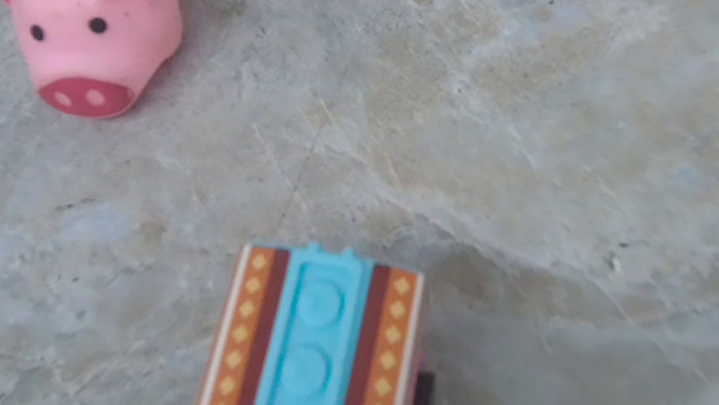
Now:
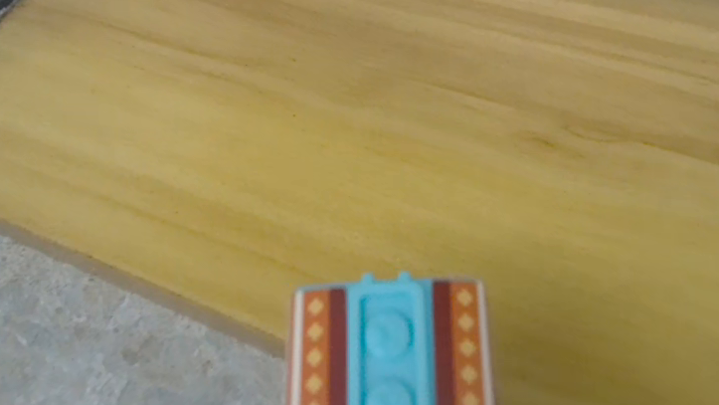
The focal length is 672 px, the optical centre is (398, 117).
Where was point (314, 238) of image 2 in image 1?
out of view
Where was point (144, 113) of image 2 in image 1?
out of view
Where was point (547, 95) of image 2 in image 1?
out of view
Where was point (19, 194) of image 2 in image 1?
out of view
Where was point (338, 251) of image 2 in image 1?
out of view
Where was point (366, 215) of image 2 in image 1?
out of view
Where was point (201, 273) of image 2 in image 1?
out of view
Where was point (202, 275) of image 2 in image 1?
out of view
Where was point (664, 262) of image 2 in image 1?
out of view
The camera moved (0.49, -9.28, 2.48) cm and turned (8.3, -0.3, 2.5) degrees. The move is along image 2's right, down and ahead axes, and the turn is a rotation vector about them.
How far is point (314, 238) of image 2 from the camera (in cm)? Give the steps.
In image 1: out of view, so can't triangulate
Depth by eye ≈ 16.6 cm
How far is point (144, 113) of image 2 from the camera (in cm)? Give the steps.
In image 1: out of view, so can't triangulate
Depth by eye ≈ 19.6 cm
